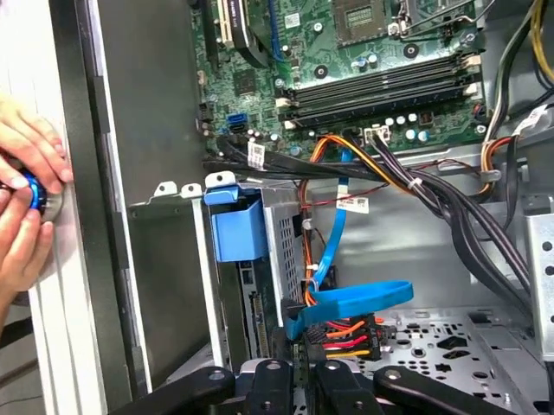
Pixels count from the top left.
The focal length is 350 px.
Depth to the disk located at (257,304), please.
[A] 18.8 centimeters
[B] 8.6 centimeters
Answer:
[A] 18.8 centimeters
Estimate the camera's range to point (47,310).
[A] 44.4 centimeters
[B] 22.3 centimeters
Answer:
[A] 44.4 centimeters
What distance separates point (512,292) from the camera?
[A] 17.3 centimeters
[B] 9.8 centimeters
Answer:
[A] 17.3 centimeters
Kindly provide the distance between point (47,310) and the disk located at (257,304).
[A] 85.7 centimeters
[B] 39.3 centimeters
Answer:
[B] 39.3 centimeters
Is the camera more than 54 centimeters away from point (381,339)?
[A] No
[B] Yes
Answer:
[A] No
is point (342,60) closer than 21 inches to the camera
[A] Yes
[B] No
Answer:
[A] Yes
